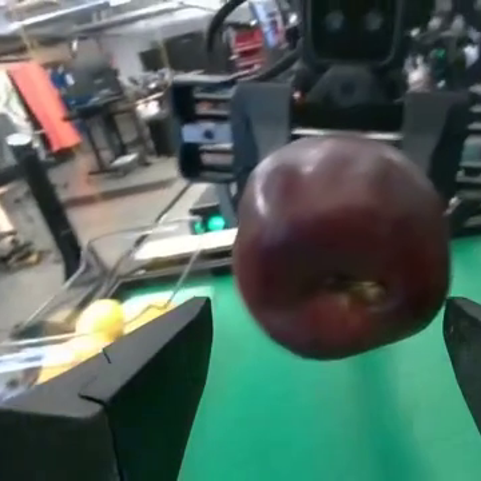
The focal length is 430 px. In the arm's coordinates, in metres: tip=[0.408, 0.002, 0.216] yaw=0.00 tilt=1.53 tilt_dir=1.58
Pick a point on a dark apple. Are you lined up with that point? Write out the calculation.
Dark apple: pixel (340, 251)
Going straight down, the gripper lands at: (334, 319)
Offset right in the picture ≈ 0.005 m
Offset up in the picture ≈ -0.002 m
Picture right, in the arm's axes = (cos(yaw), sin(yaw)) = (cos(0.00), sin(0.00)) = (1.000, 0.000)
Picture up, in the arm's axes = (-sin(yaw), cos(yaw)) = (0.000, 1.000)
Move = offset right × picture right + offset up × picture up = 0.005 × (1.000, 0.000) + (-0.002) × (0.000, 1.000) = (0.005, -0.002) m
New position = tip + move = (0.408, 0.002) + (0.005, -0.002) = (0.413, 0.000) m
Distance to move = √(0.005² + (-0.002)²) = 0.005 m
Lined up (within 0.02 m)? 0.005 < 0.02, so yes
